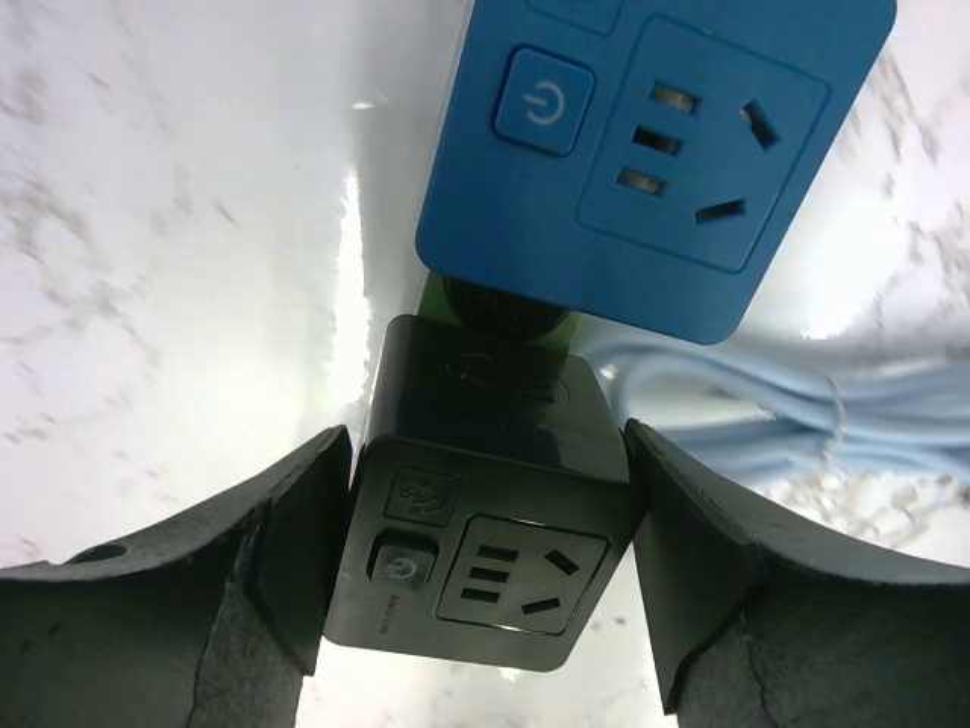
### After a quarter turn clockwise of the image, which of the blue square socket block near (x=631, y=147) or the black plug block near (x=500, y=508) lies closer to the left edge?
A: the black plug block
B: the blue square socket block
A

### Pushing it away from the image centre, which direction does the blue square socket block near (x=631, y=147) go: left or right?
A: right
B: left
A

